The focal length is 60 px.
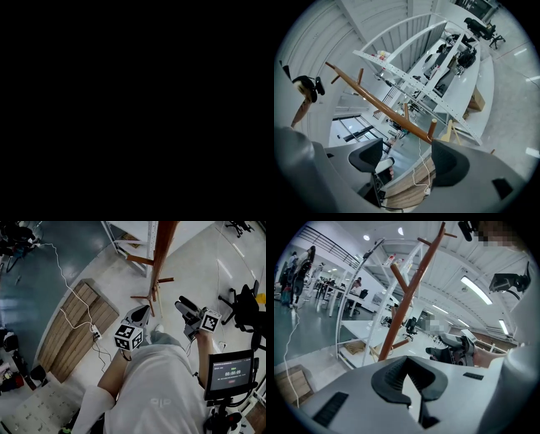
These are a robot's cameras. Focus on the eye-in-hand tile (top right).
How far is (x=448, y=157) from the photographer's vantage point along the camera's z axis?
47 mm

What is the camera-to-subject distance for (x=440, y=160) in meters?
0.06

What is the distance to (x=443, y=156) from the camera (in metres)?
0.05

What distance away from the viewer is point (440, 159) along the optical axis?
2.26 inches

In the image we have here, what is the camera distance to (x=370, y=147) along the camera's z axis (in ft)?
0.17
